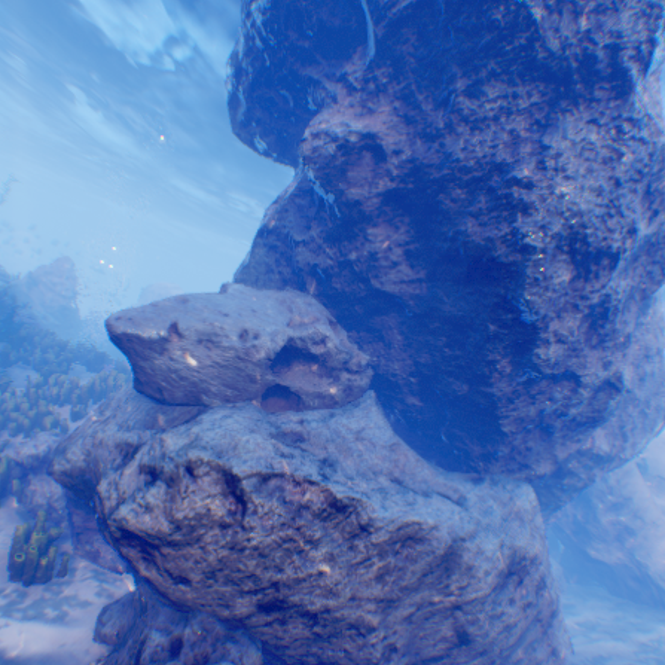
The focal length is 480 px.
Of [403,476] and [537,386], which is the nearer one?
[403,476]

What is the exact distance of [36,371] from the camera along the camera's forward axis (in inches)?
499

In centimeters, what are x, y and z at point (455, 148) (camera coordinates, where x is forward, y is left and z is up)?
(686, -169, 253)

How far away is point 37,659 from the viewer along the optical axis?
5.26m

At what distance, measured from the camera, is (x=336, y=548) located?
525cm

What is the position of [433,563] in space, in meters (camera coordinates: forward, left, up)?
(5.82, -1.25, -2.89)

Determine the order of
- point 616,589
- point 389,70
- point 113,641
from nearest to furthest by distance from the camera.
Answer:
point 113,641, point 389,70, point 616,589

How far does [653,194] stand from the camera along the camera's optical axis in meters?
7.03

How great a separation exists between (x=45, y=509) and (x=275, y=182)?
2216 cm

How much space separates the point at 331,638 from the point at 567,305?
17.7 feet

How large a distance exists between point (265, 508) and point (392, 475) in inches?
88.0

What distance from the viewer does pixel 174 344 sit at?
6984mm

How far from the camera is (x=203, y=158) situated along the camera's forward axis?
2733 centimetres

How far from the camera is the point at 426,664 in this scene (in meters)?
6.14

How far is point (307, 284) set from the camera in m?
8.85

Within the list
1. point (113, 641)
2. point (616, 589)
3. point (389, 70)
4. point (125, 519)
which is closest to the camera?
point (125, 519)

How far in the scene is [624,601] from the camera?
43.1 ft

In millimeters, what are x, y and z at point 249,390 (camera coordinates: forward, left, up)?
(7323, 1314, -920)

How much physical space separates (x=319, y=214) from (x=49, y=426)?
7126 mm

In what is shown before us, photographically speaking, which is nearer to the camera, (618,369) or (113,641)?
(113,641)

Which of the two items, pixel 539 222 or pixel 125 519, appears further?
pixel 539 222

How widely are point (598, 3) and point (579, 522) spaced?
13.0 m

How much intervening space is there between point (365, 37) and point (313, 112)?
165cm
